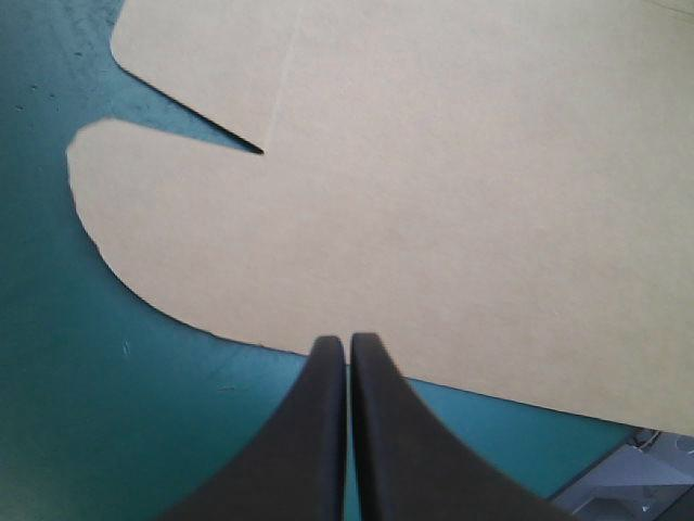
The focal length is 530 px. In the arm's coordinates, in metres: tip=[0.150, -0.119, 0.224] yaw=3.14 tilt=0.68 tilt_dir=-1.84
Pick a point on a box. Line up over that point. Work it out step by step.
Box: at (434, 195)
Where the gripper would land: (283, 385)
Error right in the image: about 0.086 m
Error up in the image: about 0.103 m
Image right, in the arm's axes = (cos(yaw), sin(yaw)) = (cos(3.14), sin(3.14)) = (-1.000, 0.002)
Image up, in the arm's axes = (-sin(yaw), cos(yaw)) = (-0.002, -1.000)
Move = error right * image right + error up * image up = 0.086 * (-1.000, 0.002) + 0.103 * (-0.002, -1.000) = (-0.086, -0.103) m
Goal = tip + move = (0.150, -0.119) + (-0.086, -0.103) = (0.064, -0.222) m
Length of the move = sqrt((-0.086)^2 + (-0.103)^2) = 0.134 m
Lined up before the move (within 0.02 m)? 0.134 >= 0.02, so no
